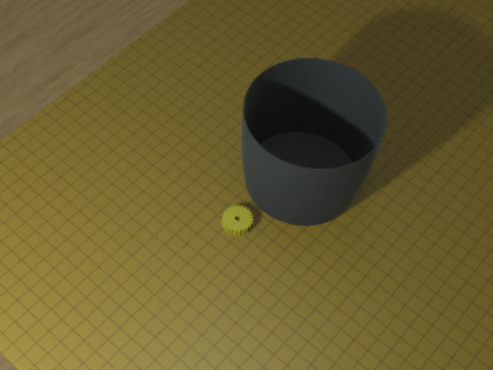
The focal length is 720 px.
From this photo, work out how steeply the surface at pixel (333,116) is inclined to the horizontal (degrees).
85°.
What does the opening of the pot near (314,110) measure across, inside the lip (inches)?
7.1 inches.
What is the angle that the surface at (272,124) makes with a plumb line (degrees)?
7°.
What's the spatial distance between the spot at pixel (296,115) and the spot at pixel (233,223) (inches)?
7.8 inches.
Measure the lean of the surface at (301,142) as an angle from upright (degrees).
90°.
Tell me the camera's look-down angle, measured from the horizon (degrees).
56°.
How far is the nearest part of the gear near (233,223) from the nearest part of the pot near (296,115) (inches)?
0.6 inches.
